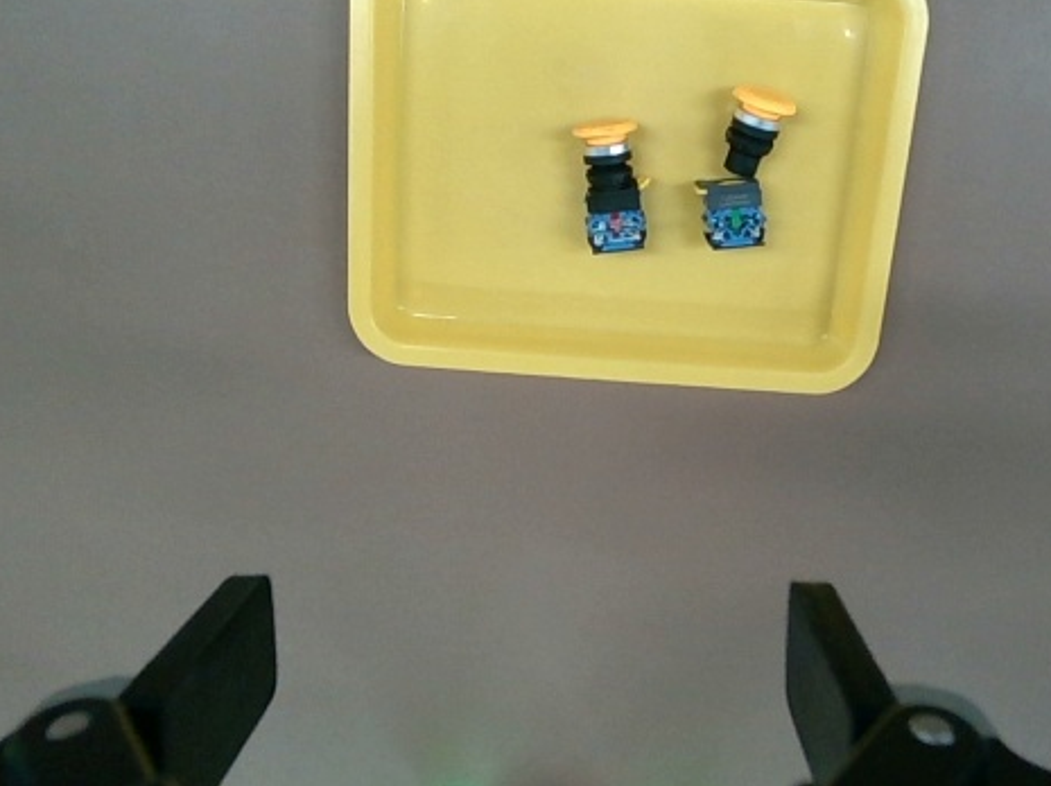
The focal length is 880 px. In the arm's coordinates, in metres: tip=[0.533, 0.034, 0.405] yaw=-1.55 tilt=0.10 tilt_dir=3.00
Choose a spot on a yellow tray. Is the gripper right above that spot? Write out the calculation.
Yellow tray: pixel (498, 39)
Going straight down, the gripper lands at: (584, 241)
Gap right in the picture ≈ -0.051 m
Gap up in the picture ≈ 0.125 m
Picture right, in the arm's axes = (cos(yaw), sin(yaw)) = (cos(-1.55), sin(-1.55)) = (0.021, -1.000)
Picture up, in the arm's axes = (-sin(yaw), cos(yaw)) = (1.000, 0.021)
Move = gap right × picture right + gap up × picture up = -0.051 × (0.021, -1.000) + 0.125 × (1.000, 0.021) = (0.124, 0.054) m
New position = tip + move = (0.533, 0.034) + (0.124, 0.054) = (0.657, 0.088) m
Length of the move = √(0.124² + 0.054²) = 0.135 m
Lined up (within 0.02 m)? 0.135 ≥ 0.02, so no
